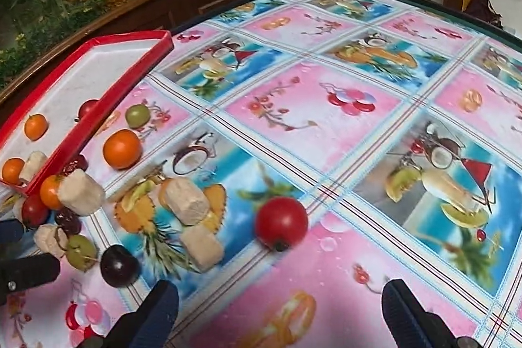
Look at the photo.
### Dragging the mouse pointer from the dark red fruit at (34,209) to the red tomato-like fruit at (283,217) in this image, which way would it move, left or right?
right

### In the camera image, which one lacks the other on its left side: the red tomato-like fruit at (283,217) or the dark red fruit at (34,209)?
the dark red fruit

